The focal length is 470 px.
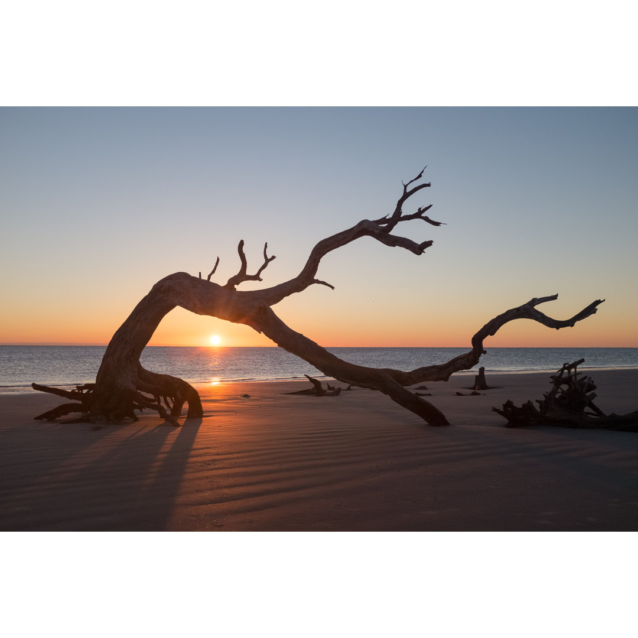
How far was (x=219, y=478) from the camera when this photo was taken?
3.78 metres

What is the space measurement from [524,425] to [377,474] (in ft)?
10.7

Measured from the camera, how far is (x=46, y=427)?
617 centimetres

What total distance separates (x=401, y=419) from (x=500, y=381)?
12.0m

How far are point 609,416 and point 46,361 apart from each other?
54.6 metres

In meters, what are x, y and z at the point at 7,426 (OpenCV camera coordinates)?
(-4.24, 1.46, 6.34)

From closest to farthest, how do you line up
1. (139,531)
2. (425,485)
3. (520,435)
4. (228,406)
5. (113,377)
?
(139,531), (425,485), (520,435), (113,377), (228,406)

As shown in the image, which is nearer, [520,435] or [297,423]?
[520,435]

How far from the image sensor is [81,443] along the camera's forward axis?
5.12 meters

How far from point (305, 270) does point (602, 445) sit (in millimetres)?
4239

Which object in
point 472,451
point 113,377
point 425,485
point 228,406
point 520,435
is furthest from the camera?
point 228,406

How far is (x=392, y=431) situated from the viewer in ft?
19.5

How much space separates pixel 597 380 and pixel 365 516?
17581 millimetres

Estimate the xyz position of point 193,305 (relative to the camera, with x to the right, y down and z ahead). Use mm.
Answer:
(-1811, -192, 6719)

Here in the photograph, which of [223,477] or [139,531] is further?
[223,477]

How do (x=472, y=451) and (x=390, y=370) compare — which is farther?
(x=390, y=370)

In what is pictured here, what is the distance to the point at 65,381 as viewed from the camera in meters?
21.7

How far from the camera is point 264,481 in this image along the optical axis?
368cm

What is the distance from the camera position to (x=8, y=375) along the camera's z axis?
2541cm

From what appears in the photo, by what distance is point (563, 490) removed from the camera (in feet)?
11.5

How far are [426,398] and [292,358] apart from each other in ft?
212

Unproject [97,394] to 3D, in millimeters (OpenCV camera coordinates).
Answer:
(-3255, 1105, 6832)

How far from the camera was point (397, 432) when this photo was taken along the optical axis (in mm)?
5906
